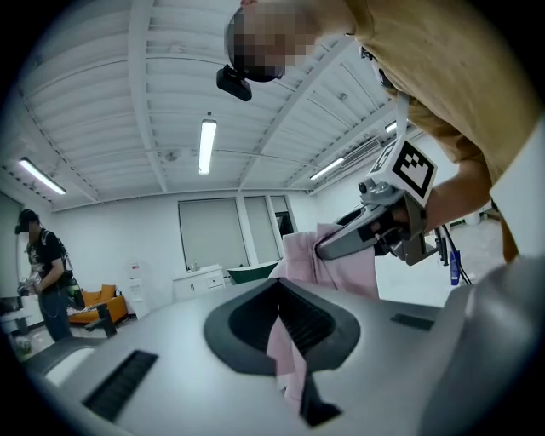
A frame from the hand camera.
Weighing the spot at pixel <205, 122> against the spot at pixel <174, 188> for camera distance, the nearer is the spot at pixel <205, 122>.
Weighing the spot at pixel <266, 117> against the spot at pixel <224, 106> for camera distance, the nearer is the spot at pixel <224, 106>.
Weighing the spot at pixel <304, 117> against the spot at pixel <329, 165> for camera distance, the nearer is the spot at pixel <304, 117>.
